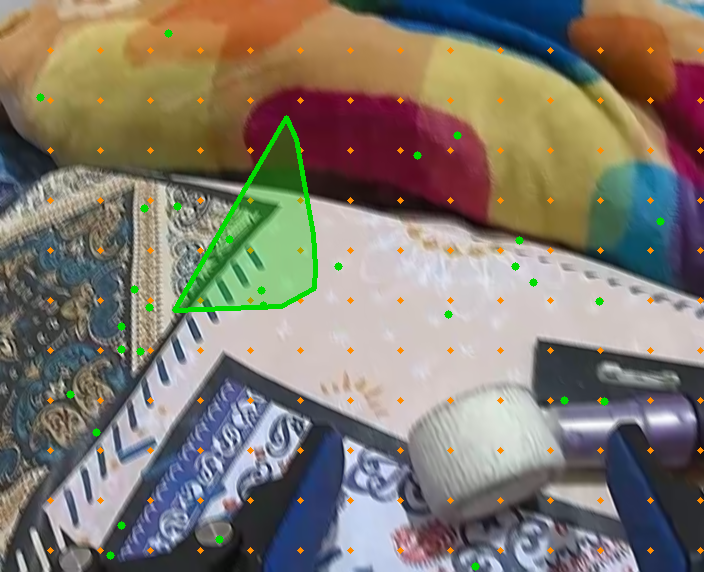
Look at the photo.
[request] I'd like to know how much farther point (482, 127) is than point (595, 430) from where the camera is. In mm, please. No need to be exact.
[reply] 112
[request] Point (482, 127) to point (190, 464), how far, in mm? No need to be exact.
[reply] 200
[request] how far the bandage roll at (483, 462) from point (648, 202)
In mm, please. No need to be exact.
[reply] 177
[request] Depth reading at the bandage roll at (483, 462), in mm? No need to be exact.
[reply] 110
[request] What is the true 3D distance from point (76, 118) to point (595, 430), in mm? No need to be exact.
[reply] 363
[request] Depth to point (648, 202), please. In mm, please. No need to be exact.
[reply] 217
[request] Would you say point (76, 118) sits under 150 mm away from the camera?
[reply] nope
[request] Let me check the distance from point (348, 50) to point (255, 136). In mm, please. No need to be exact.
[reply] 68
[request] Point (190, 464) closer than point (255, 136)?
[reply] yep
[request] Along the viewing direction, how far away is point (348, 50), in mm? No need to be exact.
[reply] 258
